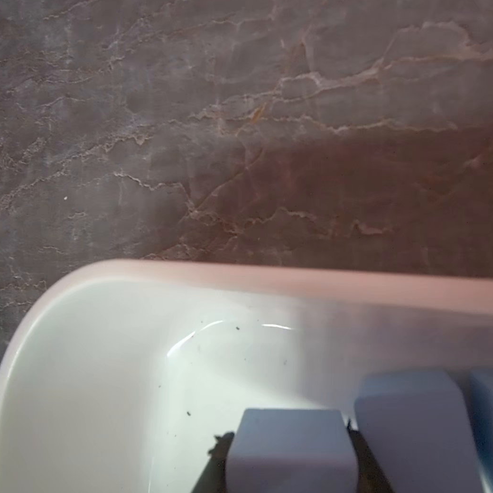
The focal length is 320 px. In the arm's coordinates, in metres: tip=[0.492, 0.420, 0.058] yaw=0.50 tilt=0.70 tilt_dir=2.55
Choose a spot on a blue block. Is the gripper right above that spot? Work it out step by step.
Blue block: pixel (291, 479)
Going straight down, the gripper lands at: (287, 455)
Offset right in the picture ≈ 0.009 m
Offset up in the picture ≈ 0.004 m
Picture right, in the arm's axes = (cos(yaw), sin(yaw)) = (cos(0.50), sin(0.50)) = (0.878, 0.479)
Picture up, in the arm's axes = (-sin(yaw), cos(yaw)) = (-0.479, 0.878)
Move = offset right · picture right + offset up · picture up = 0.009 · (0.878, 0.479) + 0.004 · (-0.479, 0.878) = (0.006, 0.008) m
New position = tip + move = (0.492, 0.420) + (0.006, 0.008) = (0.498, 0.428) m
Length of the move = √(0.006² + 0.008²) = 0.010 m
Lined up (within 0.02 m)? 0.010 < 0.02, so yes
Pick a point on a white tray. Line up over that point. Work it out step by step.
White tray: pixel (181, 277)
Going straight down, the gripper lands at: (287, 455)
Offset right in the picture ≈ -0.017 m
Offset up in the picture ≈ 0.047 m
Picture right, in the arm's axes = (cos(yaw), sin(yaw)) = (cos(0.50), sin(0.50)) = (0.878, 0.479)
Picture up, in the arm's axes = (-sin(yaw), cos(yaw)) = (-0.479, 0.878)
Move = offset right · picture right + offset up · picture up = -0.017 · (0.878, 0.479) + 0.047 · (-0.479, 0.878) = (-0.037, 0.033) m
New position = tip + move = (0.492, 0.420) + (-0.037, 0.033) = (0.455, 0.453) m
Length of the move = √((-0.037)² + 0.033²) = 0.050 m
Lined up before moving (within 0.02 m)? 0.050 ≥ 0.02, so no
